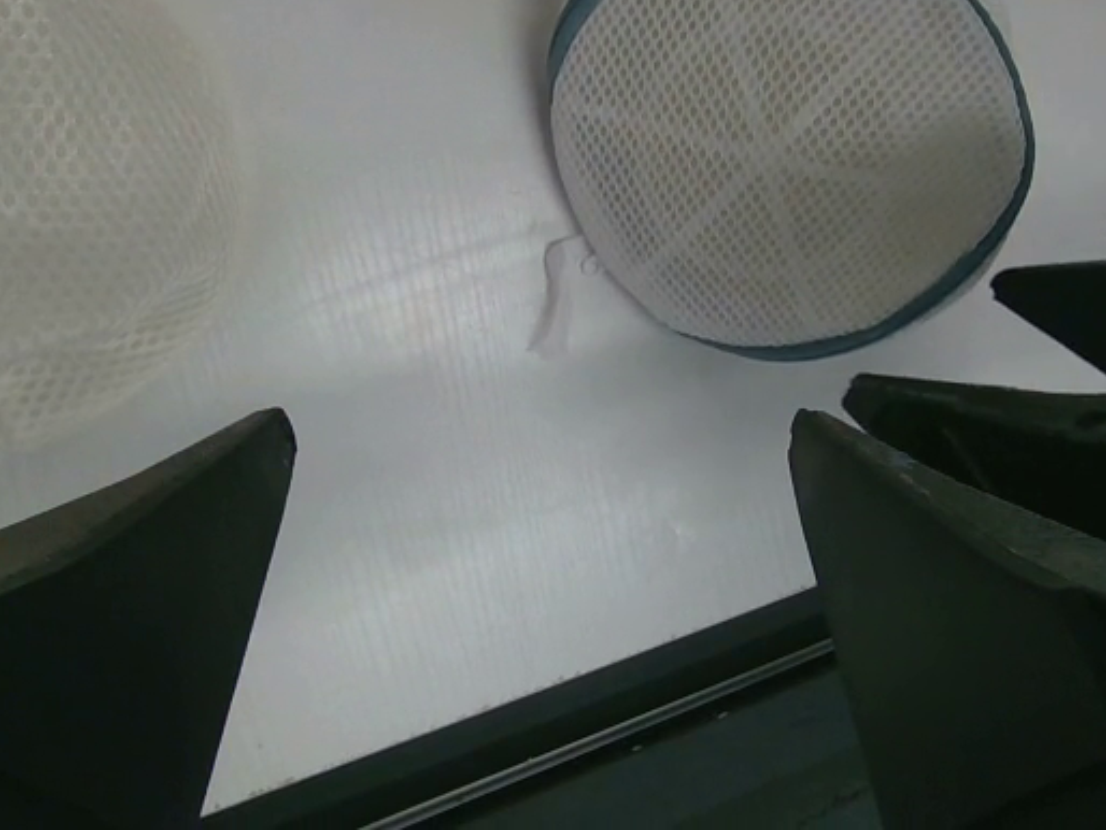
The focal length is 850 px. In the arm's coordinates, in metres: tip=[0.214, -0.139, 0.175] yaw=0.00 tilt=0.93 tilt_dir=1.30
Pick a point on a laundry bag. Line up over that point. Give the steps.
Laundry bag: pixel (790, 99)
Going straight down, the gripper lands at: (390, 373)
Gap right in the picture: about 0.122 m
Gap up in the picture: about 0.092 m
Picture right, in the arm's axes = (cos(yaw), sin(yaw)) = (cos(0.00), sin(0.00)) = (1.000, 0.000)
Picture up, in the arm's axes = (-sin(yaw), cos(yaw)) = (0.000, 1.000)
Move = gap right * picture right + gap up * picture up = 0.122 * (1.000, 0.000) + 0.092 * (0.000, 1.000) = (0.122, 0.092) m
New position = tip + move = (0.214, -0.139) + (0.122, 0.092) = (0.336, -0.047) m
Length of the move = sqrt(0.122^2 + 0.092^2) = 0.153 m
Lined up before moving (within 0.02 m)? 0.153 >= 0.02, so no
